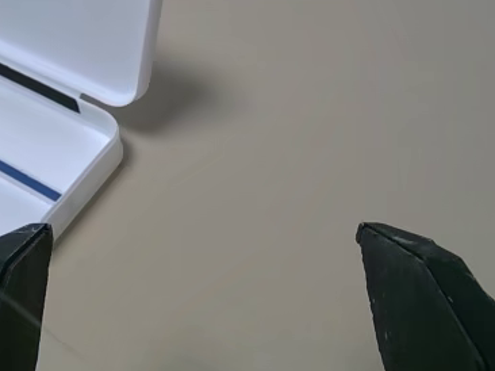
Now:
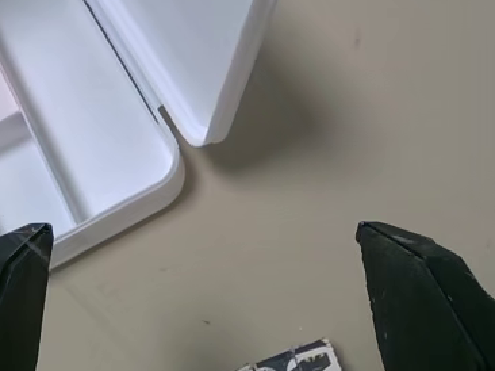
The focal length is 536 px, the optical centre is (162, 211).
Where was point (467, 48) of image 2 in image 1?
[205, 164]
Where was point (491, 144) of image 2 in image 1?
[230, 243]
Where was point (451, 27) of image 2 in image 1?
[192, 148]
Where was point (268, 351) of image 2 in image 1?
out of view
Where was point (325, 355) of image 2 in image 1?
out of view
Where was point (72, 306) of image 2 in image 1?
out of view
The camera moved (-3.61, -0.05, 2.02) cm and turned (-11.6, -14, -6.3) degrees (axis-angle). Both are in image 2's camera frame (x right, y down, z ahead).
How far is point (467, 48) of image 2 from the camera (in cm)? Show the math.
In image 1: (205, 164)
Lens distortion: small
Without the rotation = (205, 164) rotated by (11.6, 14, 6.3) degrees = (359, 58)
Disparity in x = 359 - 467 = -108 px
Pixels from centre = 359 - 162 = 197 px
Depth = (focal length * move right - pixels from centre * move ahead) / disparity = (536 * (-3.61) - 197 * 2.02) / (-108) = (-1934.96 - 397.94) / (-108) = -2332.9 / (-108) = 21.6 cm
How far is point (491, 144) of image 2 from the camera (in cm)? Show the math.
In image 1: (230, 243)
Lens distortion: small
Without the rotation = (230, 243) rotated by (11.6, 14, 6.3) degrees = (373, 148)
Disparity in x = 373 - 491 = -118 px
Pixels from centre = 373 - 162 = 211 px
Depth = (focal length * move right - pixels from centre * move ahead) / disparity = (536 * (-3.61) - 211 * 2.02) / (-118) = (-1934.96 - 426.22) / (-118) = -2361.18 / (-118) = 20.0 cm
